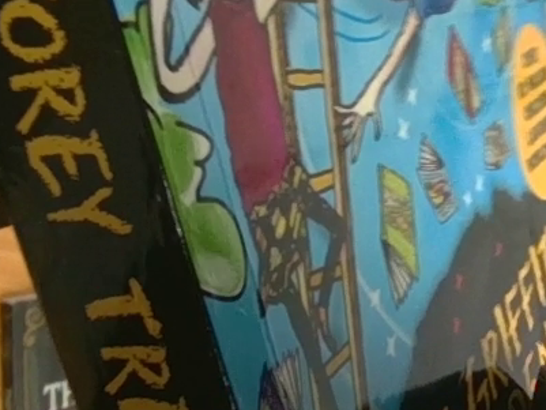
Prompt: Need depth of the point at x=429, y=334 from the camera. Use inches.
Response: 4.1 inches.

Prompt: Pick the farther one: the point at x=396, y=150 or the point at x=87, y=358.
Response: The point at x=396, y=150.

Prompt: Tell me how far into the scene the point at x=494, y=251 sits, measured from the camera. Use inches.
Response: 4.9 inches.

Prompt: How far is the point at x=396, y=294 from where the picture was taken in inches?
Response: 3.8 inches.

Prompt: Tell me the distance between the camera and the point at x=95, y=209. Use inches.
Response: 2.7 inches.

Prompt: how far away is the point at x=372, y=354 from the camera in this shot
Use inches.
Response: 3.6 inches.

